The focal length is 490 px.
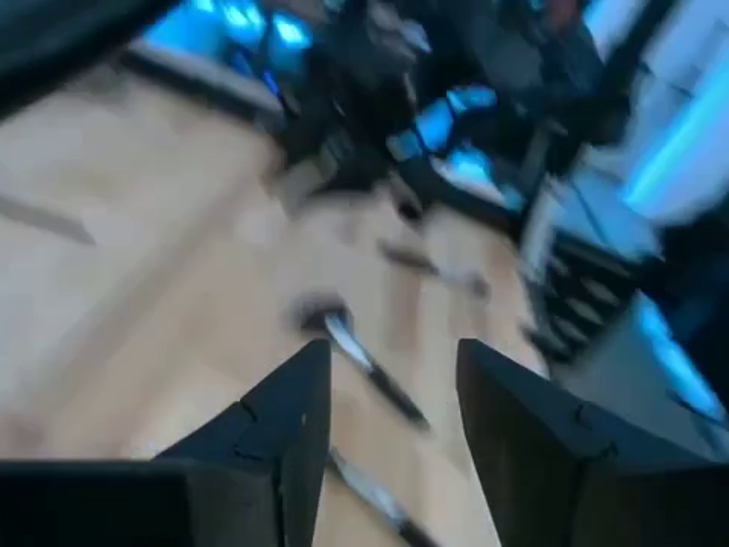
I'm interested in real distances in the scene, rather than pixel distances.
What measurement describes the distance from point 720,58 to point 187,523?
485.9 cm

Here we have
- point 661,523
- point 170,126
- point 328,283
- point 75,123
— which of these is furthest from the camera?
point 170,126

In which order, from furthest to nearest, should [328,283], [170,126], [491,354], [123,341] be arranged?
[170,126]
[328,283]
[123,341]
[491,354]

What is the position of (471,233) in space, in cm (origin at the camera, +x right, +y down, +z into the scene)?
(15.9, -6.0, 73.8)

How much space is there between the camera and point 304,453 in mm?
74

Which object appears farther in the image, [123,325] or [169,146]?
[169,146]

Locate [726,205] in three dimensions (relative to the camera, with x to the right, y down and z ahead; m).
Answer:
(0.520, -0.097, 0.714)

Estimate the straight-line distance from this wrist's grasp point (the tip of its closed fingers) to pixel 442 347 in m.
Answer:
0.391

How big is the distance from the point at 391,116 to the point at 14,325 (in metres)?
0.308

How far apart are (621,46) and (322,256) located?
0.459 metres

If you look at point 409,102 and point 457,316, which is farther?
point 457,316

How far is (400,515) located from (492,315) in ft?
0.990

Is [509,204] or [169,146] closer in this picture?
[169,146]

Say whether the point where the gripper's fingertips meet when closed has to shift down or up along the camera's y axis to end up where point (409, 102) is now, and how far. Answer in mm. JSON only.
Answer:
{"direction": "up", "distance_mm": 152}

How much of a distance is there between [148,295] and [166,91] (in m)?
0.462

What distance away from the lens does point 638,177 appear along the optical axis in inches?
170.67

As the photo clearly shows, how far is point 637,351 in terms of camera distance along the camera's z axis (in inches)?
101.59

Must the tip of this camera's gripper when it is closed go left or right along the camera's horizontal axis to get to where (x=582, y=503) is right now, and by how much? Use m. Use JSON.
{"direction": "right", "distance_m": 0.019}

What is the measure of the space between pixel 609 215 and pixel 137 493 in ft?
14.353

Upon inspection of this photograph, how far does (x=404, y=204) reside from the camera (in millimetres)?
403

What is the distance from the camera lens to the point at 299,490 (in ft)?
0.239

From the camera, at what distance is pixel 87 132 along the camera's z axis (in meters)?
0.558

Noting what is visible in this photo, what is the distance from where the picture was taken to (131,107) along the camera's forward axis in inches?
25.74

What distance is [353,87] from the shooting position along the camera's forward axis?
1.194 ft

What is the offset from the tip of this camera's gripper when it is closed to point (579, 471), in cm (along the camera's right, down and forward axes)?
(1.9, 0.4, -4.9)

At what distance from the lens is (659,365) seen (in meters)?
2.548

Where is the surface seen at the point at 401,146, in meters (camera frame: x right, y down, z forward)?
(0.029, -0.099, 0.388)
